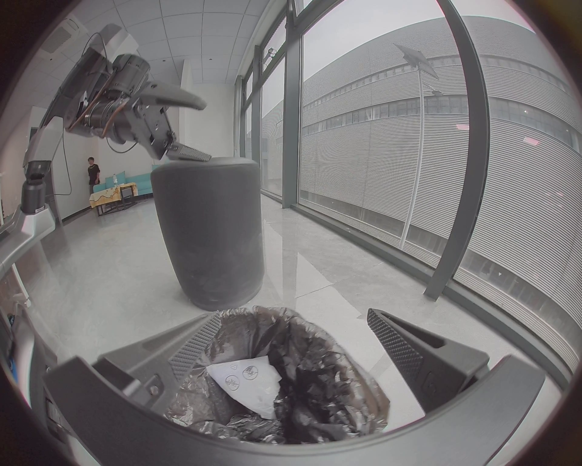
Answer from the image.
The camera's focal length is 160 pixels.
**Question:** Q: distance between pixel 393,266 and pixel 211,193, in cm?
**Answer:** 83.1

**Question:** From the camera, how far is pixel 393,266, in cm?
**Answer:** 69.5

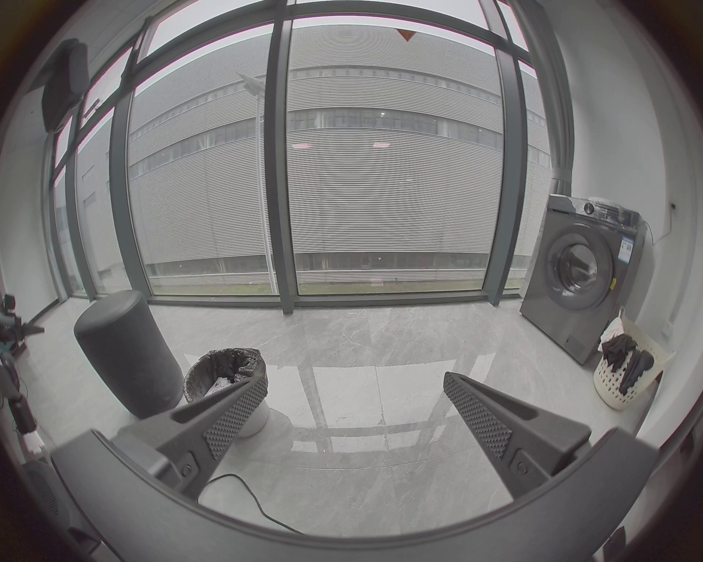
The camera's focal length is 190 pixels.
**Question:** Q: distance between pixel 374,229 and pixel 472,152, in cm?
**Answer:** 81.5

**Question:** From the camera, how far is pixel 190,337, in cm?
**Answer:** 90.6

